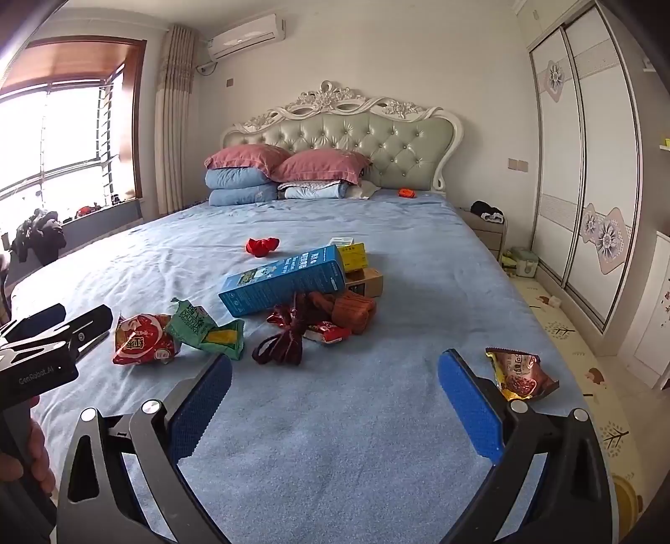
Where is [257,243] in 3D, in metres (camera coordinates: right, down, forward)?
(-0.187, -0.094, 0.609)

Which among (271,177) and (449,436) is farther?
(271,177)

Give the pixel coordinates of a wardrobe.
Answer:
[586, 167]

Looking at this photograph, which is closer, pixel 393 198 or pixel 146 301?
pixel 146 301

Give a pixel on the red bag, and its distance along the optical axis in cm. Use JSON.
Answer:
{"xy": [142, 339], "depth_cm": 25.0}

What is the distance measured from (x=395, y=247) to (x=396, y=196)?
1.085m

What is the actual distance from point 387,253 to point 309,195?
116.6 centimetres

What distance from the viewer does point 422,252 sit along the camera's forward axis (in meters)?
0.605

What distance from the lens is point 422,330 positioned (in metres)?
0.321

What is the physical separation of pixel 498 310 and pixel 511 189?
6.443ft

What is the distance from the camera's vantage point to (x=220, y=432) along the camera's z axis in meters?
0.182

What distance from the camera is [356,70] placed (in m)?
1.611

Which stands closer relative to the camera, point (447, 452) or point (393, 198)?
point (447, 452)

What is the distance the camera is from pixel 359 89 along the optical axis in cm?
168.6

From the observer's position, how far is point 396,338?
0.309 metres

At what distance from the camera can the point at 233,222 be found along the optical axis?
3.424 ft

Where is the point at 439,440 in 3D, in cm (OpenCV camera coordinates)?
(8.8, 13.1, 17.0)

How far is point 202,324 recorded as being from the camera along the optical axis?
0.281 m

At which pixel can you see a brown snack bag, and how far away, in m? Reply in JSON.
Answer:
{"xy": [521, 374], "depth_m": 0.218}

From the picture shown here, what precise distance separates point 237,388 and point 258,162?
5.597 feet
